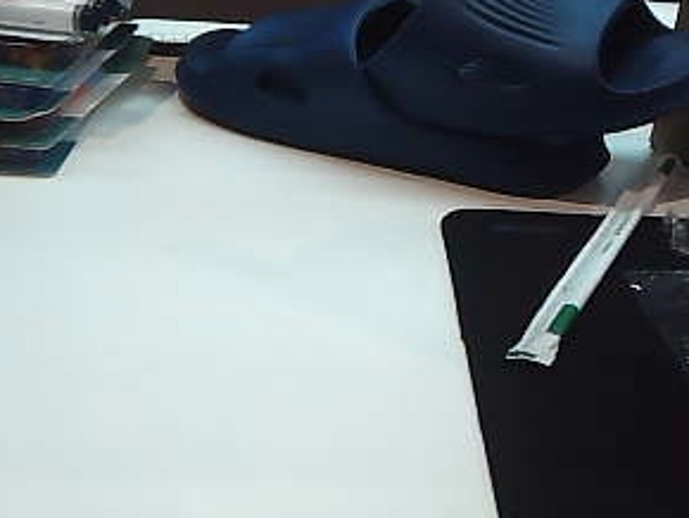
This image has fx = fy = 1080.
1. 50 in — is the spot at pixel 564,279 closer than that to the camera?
Yes
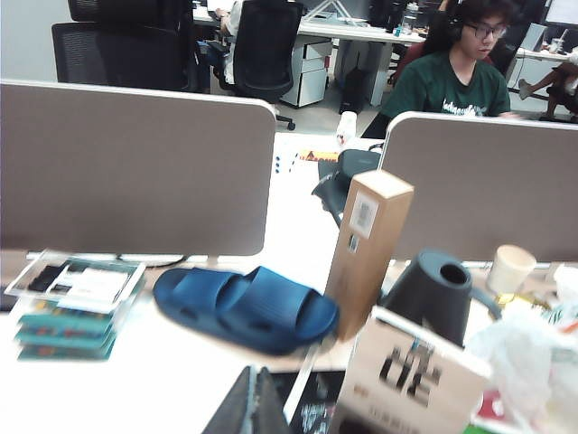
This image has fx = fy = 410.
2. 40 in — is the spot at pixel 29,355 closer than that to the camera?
Yes
